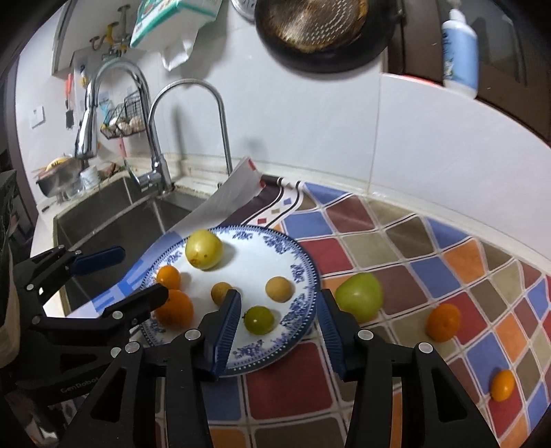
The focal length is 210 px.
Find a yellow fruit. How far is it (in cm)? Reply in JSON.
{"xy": [203, 249], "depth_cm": 23.8}
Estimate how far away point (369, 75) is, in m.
0.221
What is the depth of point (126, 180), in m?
0.674
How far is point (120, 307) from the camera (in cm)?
9.4
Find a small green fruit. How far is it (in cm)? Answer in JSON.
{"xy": [258, 319], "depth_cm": 18.4}
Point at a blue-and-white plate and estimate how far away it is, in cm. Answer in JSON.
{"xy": [303, 272], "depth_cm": 24.4}
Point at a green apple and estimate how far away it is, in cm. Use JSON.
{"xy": [359, 296], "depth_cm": 18.0}
